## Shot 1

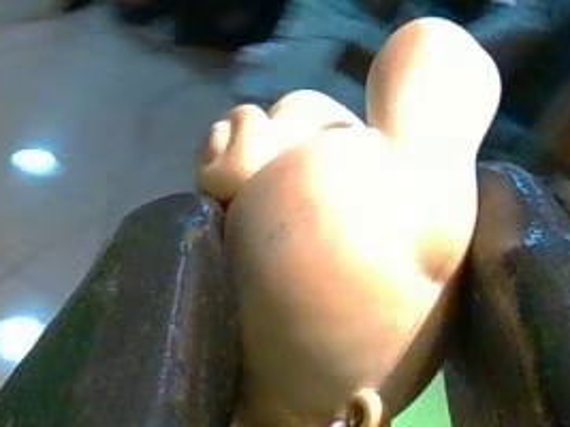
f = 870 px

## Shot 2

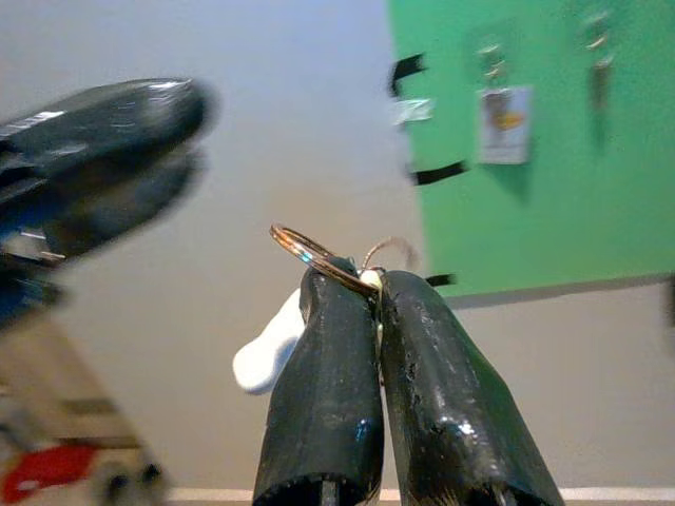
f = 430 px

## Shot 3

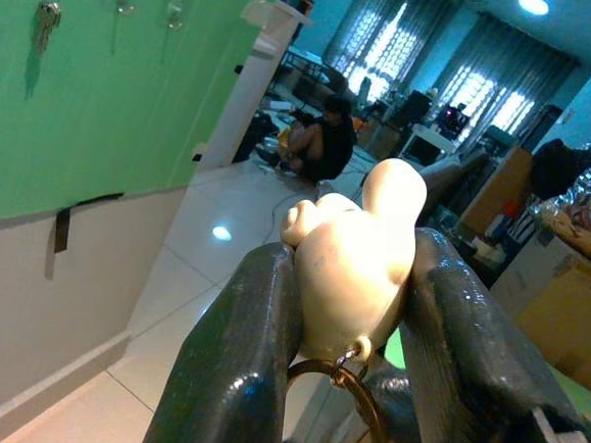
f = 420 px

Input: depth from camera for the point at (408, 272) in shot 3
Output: Approximately 3.2 inches.
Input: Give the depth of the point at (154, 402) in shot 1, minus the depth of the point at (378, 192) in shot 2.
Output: -18.3 inches.
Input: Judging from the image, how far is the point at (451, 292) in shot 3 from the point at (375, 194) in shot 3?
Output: Approximately 1.2 inches.
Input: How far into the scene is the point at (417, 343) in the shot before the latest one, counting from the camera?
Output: Approximately 2.6 inches.
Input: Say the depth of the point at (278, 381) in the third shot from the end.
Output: Approximately 3.3 inches.
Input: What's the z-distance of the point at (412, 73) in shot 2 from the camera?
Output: Approximately 17.9 inches.
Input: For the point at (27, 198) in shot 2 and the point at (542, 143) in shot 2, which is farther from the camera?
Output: The point at (542, 143) in shot 2.
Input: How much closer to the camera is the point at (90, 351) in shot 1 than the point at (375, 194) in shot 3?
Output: 1.0 inches.
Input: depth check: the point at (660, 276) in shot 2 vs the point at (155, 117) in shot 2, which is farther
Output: The point at (660, 276) in shot 2.
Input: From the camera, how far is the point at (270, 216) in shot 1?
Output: Approximately 3.4 inches.
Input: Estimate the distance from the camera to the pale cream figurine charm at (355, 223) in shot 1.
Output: Approximately 3.3 inches.
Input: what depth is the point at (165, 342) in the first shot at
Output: Approximately 2.7 inches.
